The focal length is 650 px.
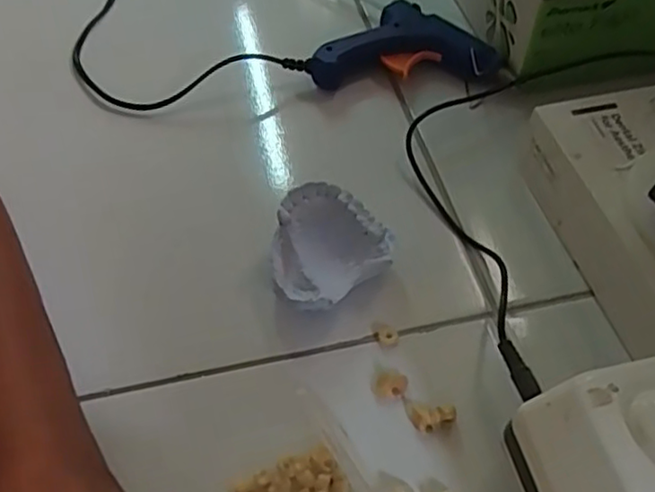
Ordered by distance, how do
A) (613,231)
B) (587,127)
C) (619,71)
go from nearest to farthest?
(613,231) < (587,127) < (619,71)

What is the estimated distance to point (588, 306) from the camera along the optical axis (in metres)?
0.351

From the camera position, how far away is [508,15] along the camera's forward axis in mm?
437

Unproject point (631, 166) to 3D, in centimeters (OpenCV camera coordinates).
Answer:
(16.1, -4.2, 34.4)

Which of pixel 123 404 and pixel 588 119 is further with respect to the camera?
pixel 588 119

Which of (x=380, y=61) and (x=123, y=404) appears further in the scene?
(x=380, y=61)

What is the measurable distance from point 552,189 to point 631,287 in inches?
2.89

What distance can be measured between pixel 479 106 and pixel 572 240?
12.8 centimetres

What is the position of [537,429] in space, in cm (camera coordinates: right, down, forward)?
(8.2, 7.1, 25.2)

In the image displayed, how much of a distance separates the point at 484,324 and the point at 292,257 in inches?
4.22

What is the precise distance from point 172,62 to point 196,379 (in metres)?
0.494

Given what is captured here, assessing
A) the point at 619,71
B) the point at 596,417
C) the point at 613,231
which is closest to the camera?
the point at 596,417

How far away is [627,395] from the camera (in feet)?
0.796

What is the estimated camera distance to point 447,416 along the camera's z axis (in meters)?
0.301

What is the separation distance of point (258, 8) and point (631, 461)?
562 mm

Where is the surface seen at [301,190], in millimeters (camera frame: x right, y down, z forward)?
(-14, -29, 346)

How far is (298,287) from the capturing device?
331 millimetres

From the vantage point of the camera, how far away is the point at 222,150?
493 mm

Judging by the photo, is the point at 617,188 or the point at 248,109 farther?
the point at 248,109

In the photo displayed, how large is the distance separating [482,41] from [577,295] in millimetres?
203

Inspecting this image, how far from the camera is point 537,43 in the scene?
41.9cm

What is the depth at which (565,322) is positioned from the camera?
35.1 centimetres

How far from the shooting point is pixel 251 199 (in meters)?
0.557
